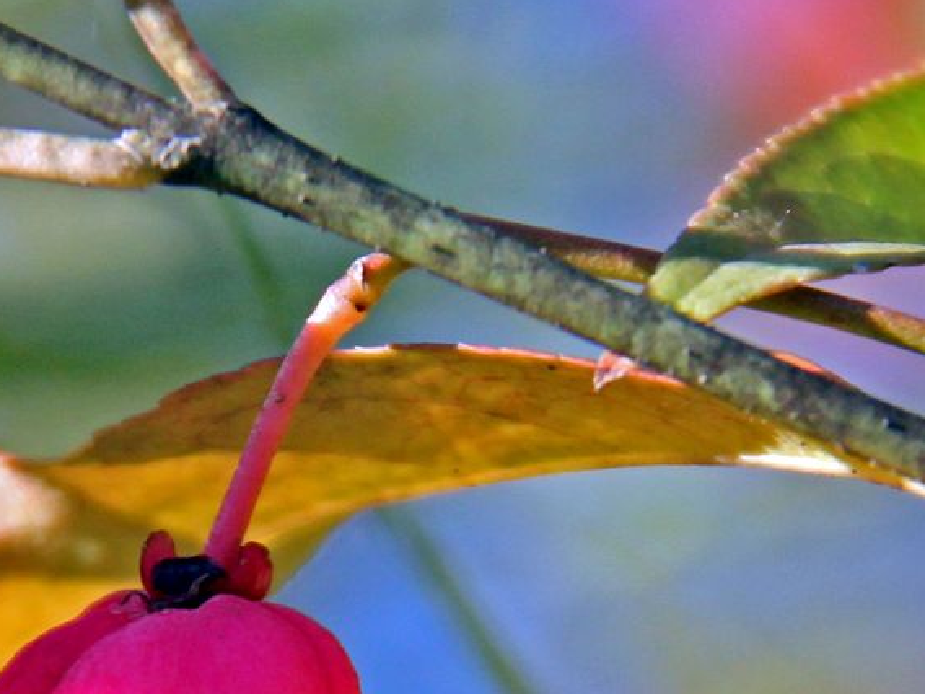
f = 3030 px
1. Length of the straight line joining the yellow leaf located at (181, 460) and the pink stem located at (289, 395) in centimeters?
I'd say 1.3cm.
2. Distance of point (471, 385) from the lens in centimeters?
10.0cm.
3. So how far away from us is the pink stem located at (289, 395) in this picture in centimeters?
9.3cm from the camera.
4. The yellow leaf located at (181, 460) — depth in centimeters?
I'd estimate 10.6cm.
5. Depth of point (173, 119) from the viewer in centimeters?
It's about 8.1cm away.
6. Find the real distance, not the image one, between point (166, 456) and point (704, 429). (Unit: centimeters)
Roughly 2.0cm in a straight line.
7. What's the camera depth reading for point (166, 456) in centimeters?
Approximately 10.5cm.
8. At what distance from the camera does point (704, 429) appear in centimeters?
Maybe 9.7cm.
